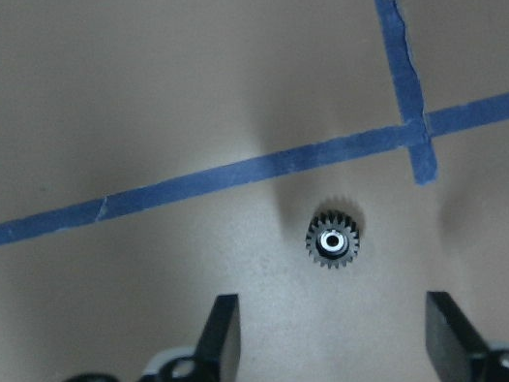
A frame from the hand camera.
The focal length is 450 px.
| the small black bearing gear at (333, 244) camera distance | 188 millimetres |
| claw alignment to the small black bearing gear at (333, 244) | Right by 3 millimetres, then up by 16 millimetres |
